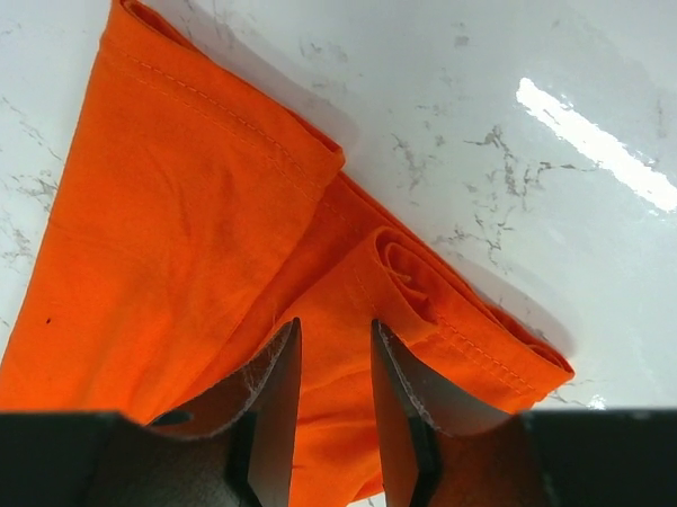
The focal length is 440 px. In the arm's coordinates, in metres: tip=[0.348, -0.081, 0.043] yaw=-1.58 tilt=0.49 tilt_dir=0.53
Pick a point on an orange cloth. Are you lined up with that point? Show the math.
Orange cloth: pixel (208, 220)
Where the gripper would land: (346, 309)
Offset right in the image ≈ -0.057 m
Offset up in the image ≈ 0.027 m
Image right, in the arm's axes = (cos(yaw), sin(yaw)) = (cos(-1.58), sin(-1.58)) = (-0.009, -1.000)
Image up, in the arm's axes = (-sin(yaw), cos(yaw)) = (1.000, -0.009)
Move = offset right × image right + offset up × image up = -0.057 × (-0.009, -1.000) + 0.027 × (1.000, -0.009) = (0.028, 0.057) m
New position = tip + move = (0.348, -0.081) + (0.028, 0.057) = (0.376, -0.024) m
Length of the move = √(0.028² + 0.057²) = 0.064 m
Lined up (within 0.02 m)? 0.064 ≥ 0.02, so no
